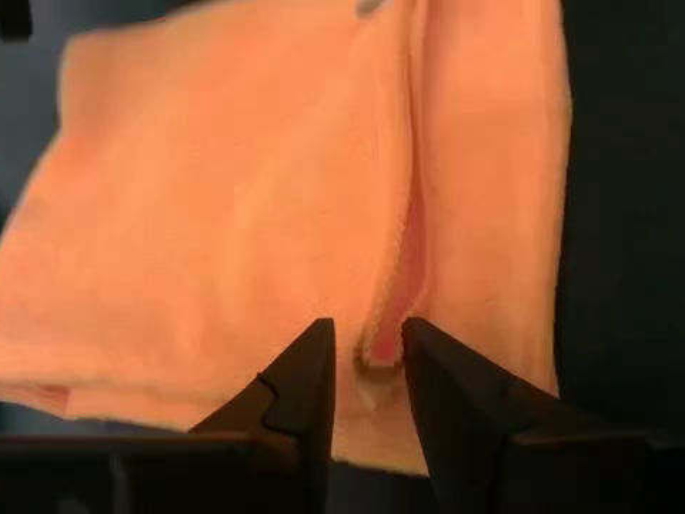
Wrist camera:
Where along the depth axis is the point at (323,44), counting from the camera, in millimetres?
The estimated depth of the point at (323,44) from the camera is 160 millimetres.
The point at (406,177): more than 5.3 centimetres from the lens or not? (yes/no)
Yes.
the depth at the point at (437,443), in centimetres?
The point at (437,443) sits 8.4 centimetres from the camera.
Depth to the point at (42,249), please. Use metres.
The point at (42,249) appears at a camera distance of 0.168 metres.
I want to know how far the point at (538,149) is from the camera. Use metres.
From the viewpoint of this photo, the point at (538,149) is 0.124 metres away.
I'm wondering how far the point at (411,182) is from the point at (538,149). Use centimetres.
distance from the point at (538,149) to the point at (411,182) is roughly 3.4 centimetres
